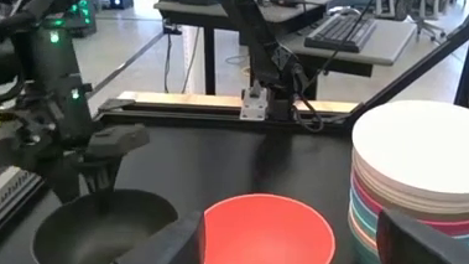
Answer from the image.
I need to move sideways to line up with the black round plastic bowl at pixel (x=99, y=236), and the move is 20.4 centimetres left.
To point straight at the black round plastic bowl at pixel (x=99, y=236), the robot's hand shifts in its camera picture down.
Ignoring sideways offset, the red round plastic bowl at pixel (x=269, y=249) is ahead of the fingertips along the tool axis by 31.8 centimetres.
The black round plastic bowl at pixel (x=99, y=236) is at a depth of 48.9 centimetres.
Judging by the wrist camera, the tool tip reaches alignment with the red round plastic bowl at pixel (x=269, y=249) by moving down.
